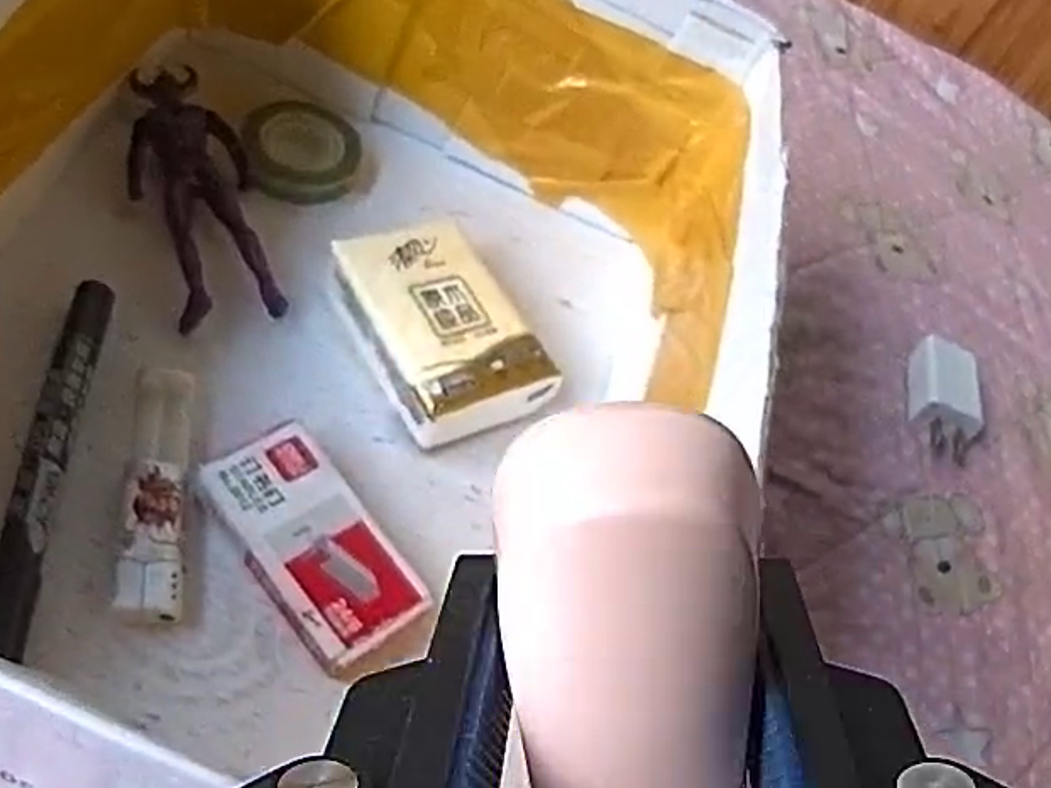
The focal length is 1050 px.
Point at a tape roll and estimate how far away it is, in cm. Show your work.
Pixel: (303, 146)
Endpoints: (247, 152), (363, 152)
Size in the image = 363 - 247 = 116 px
Actual size: about 4.5 cm
Distance from the camera = focal length * actual size / size in the image = 1050 * 4.5 / 116 = 40.7 cm
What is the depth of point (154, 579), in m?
0.258
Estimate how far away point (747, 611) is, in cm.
9.2
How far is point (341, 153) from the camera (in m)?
0.393
